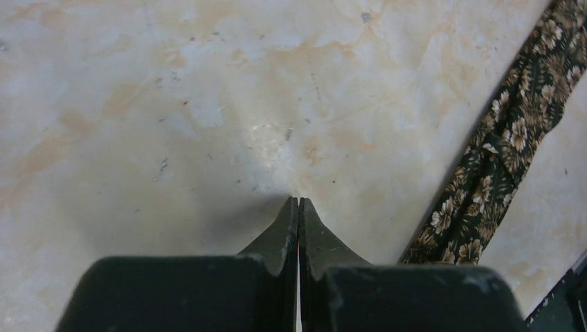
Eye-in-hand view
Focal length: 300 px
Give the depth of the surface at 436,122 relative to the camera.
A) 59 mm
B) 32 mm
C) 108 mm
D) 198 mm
D)
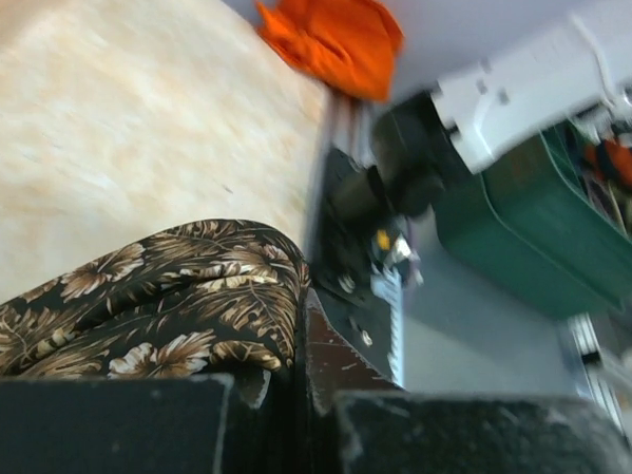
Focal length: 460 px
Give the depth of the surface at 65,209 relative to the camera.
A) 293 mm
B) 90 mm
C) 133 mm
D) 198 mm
A)
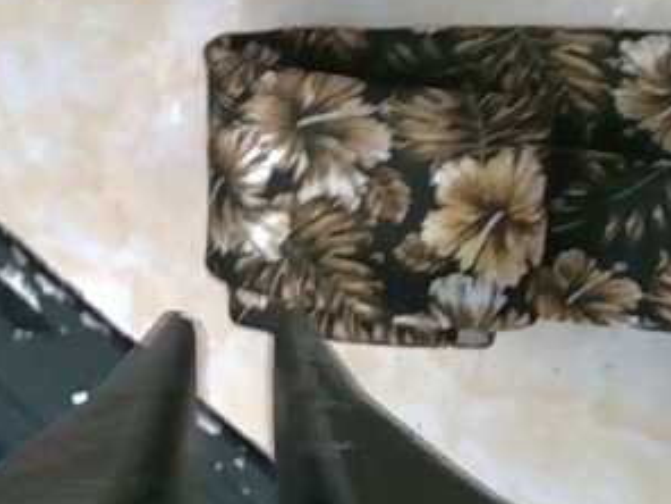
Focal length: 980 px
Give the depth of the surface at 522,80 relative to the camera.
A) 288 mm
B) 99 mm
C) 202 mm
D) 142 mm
C)
